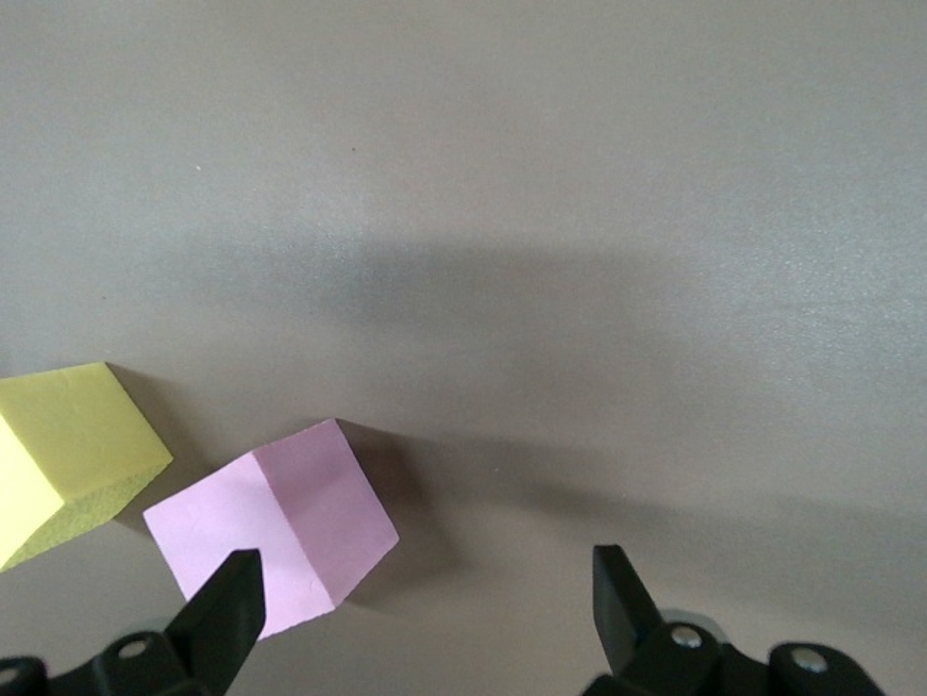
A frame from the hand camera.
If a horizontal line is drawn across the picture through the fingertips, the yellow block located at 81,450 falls above it.
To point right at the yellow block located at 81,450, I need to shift 157 mm to the left and 7 mm up.
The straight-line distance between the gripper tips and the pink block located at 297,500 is 67 mm.
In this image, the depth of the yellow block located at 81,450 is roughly 244 mm.
